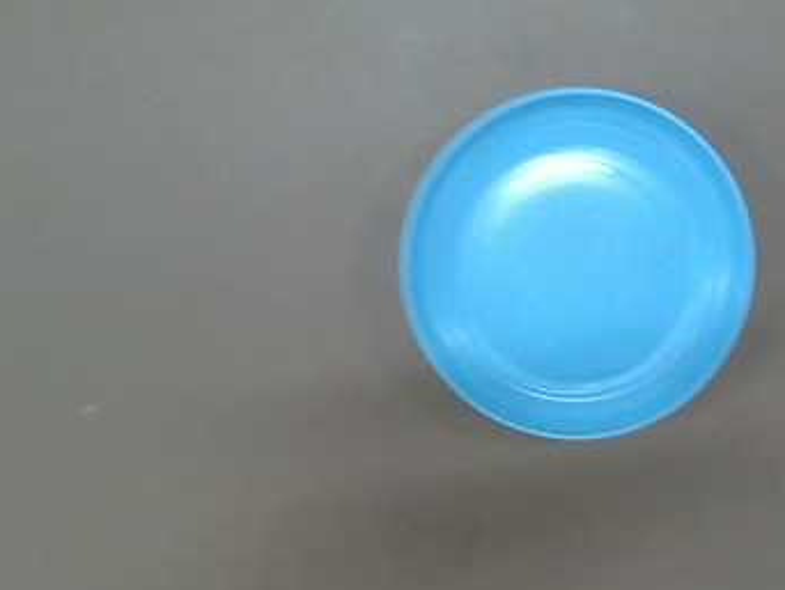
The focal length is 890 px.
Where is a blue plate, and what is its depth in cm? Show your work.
Pixel: (579, 237)
Opposite edges: (400, 262), (754, 262)
Size in the image = 754 - 400 = 354 px
Real size ≈ 19.7 cm
Depth = focal length × real size / size in the image = 890 × 19.7 / 354 = 49.5 cm
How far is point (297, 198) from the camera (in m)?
0.51
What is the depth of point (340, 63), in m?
0.49
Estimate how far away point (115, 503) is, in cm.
54.9
